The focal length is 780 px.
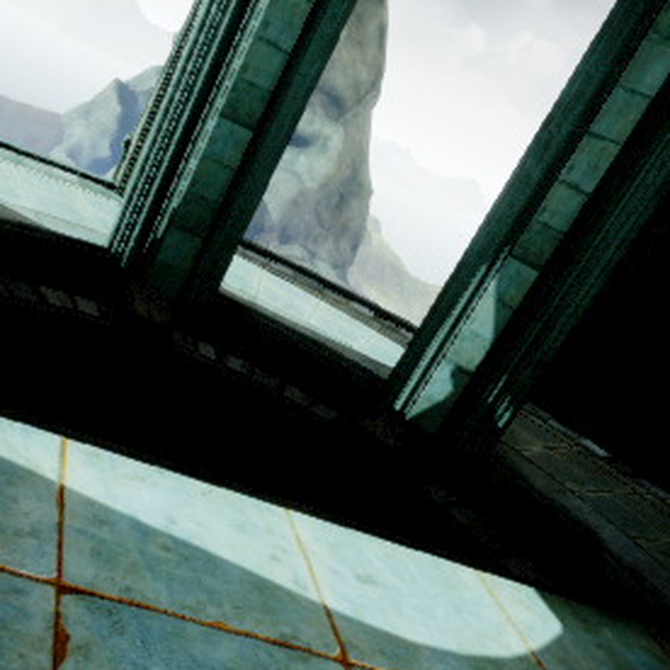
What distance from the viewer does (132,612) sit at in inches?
140

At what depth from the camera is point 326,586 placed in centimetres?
471

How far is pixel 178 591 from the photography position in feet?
12.8

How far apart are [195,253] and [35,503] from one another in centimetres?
469

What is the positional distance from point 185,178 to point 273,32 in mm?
1591

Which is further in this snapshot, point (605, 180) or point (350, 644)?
point (605, 180)

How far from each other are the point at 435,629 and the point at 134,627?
2157 millimetres

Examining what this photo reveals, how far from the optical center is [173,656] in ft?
11.3

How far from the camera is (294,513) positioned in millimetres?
5345

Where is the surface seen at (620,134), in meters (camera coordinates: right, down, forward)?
(2.39, -1.74, 7.74)

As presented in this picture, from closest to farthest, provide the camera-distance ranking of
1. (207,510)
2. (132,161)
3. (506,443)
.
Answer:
1. (207,510)
2. (506,443)
3. (132,161)

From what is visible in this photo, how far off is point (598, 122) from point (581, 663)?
472 centimetres

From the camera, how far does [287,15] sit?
7615mm

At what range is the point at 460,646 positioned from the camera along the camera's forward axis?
490 cm

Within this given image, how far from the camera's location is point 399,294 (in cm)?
8259

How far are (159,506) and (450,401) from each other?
4.44 meters

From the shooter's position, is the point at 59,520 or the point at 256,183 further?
the point at 256,183

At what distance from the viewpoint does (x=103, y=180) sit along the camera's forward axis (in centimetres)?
1156

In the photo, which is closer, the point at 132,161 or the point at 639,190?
the point at 639,190

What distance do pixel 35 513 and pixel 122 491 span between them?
0.70 metres

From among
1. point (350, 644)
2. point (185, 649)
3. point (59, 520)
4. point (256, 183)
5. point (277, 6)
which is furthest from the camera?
point (256, 183)

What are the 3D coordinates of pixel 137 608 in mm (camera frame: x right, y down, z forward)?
(-968, 1336, 3599)

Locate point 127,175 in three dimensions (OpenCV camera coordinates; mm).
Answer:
(-3138, -2360, 11345)
